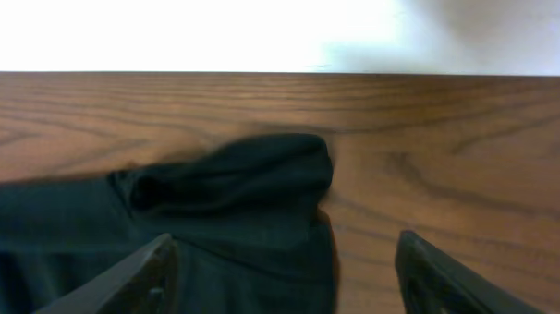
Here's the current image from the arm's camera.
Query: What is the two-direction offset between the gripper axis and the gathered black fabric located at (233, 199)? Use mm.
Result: left: 40, then down: 63
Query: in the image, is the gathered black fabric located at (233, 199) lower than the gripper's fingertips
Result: no
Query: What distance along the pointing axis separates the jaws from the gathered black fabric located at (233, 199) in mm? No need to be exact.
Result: 122
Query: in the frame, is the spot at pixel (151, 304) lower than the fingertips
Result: yes
